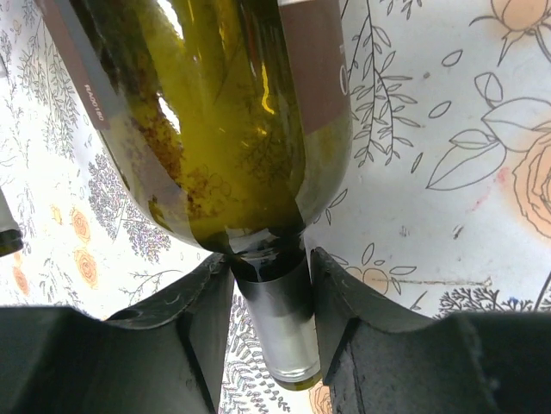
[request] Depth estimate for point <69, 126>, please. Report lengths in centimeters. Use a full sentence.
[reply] The camera is separated from point <69, 126> by 24.1 centimeters.
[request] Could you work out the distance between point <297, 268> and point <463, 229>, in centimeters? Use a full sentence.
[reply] The estimated distance from point <463, 229> to point <297, 268> is 6.0 centimeters.
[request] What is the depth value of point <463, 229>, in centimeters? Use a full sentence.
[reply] From the lens, point <463, 229> is about 11.6 centimeters away.
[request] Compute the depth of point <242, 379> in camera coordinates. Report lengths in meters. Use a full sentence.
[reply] Point <242, 379> sits 0.211 meters from the camera.
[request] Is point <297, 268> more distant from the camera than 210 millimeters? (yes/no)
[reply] no
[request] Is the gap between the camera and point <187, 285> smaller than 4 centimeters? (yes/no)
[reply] no
